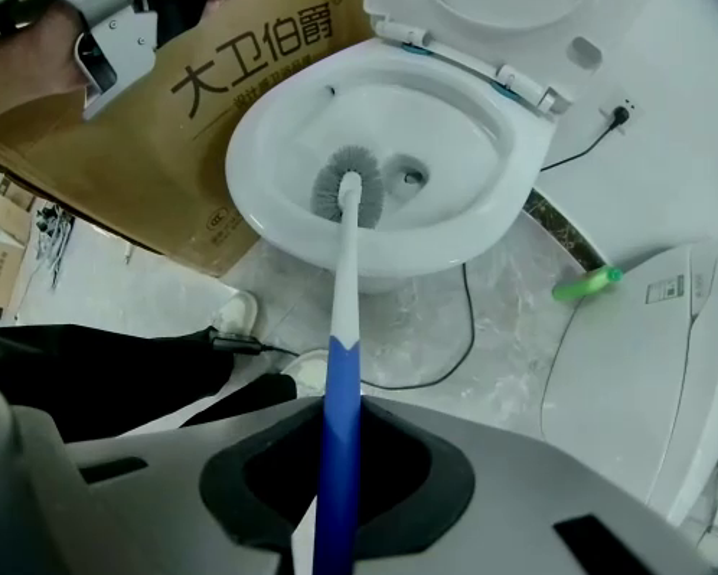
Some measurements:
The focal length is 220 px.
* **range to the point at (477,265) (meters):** 0.570
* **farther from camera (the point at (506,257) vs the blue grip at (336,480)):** point at (506,257)
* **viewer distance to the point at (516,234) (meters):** 0.601
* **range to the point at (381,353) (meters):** 0.514
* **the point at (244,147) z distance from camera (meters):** 0.201
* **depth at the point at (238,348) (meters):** 0.445
